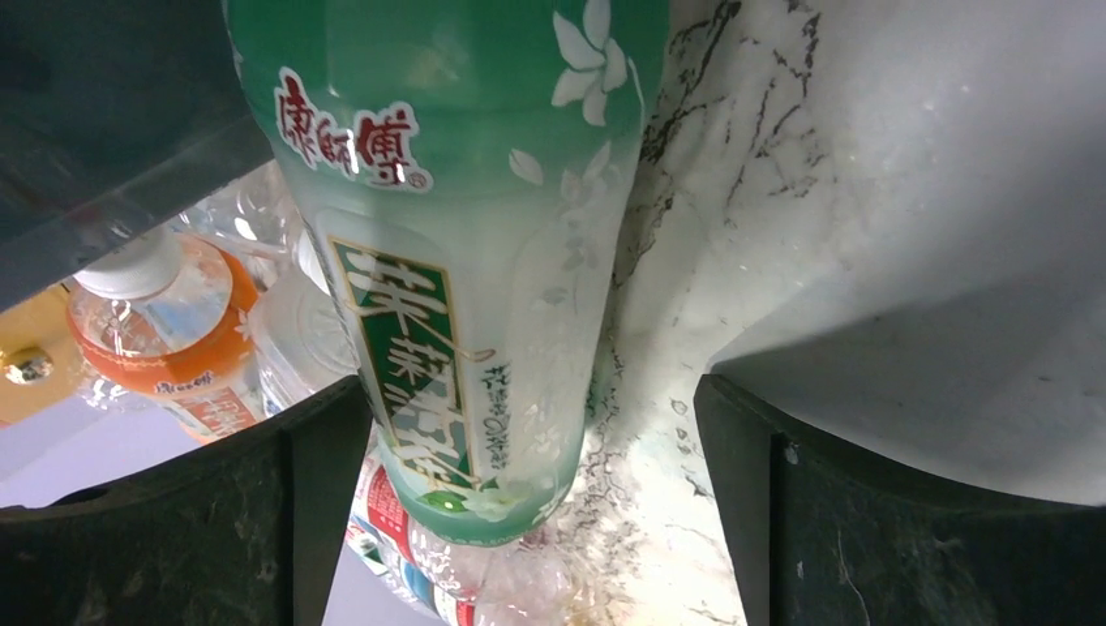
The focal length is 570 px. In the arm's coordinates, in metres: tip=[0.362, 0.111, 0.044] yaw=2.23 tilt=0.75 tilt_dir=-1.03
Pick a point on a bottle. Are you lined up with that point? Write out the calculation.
Bottle: at (163, 299)
Going straight down, the gripper lands at: (531, 386)
Offset right in the image ≈ -0.132 m
Offset up in the image ≈ -0.018 m (measured parallel to the ground, though from here the point appears above the landing spot)
Image right, in the arm's axes = (cos(yaw), sin(yaw)) = (cos(2.23), sin(2.23)) = (-0.612, 0.790)
Image up, in the arm's axes = (-sin(yaw), cos(yaw)) = (-0.790, -0.612)
Move = offset right · image right + offset up · image up = -0.132 · (-0.612, 0.790) + (-0.018) · (-0.790, -0.612) = (0.095, -0.093) m
Goal = tip + move = (0.362, 0.111) + (0.095, -0.093) = (0.457, 0.018) m
Length of the move = √(0.095² + (-0.093)²) = 0.133 m
Lined up (within 0.02 m)? 0.133 ≥ 0.02, so no
